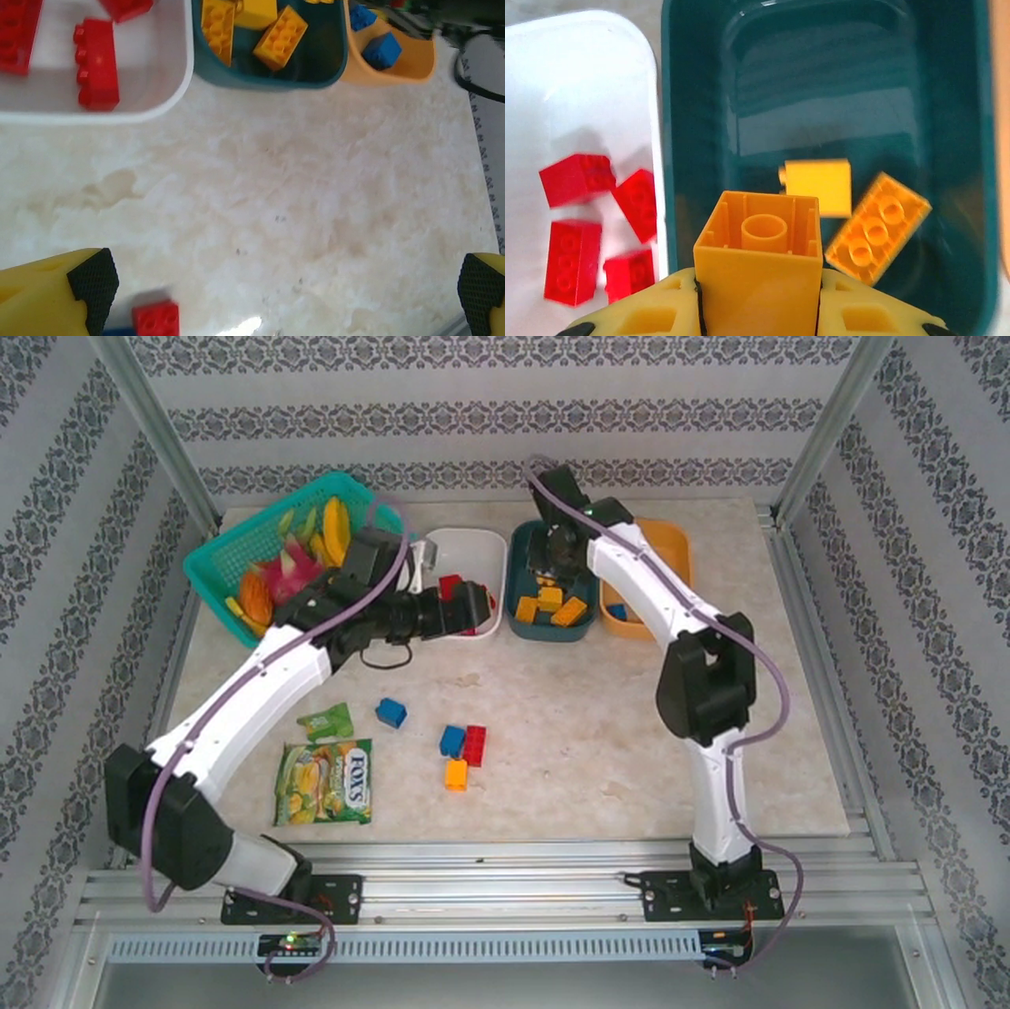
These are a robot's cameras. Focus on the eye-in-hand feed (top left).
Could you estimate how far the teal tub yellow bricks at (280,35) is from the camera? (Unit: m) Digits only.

0.370

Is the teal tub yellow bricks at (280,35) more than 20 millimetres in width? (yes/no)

yes

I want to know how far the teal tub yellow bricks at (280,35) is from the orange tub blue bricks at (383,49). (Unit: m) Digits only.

0.151

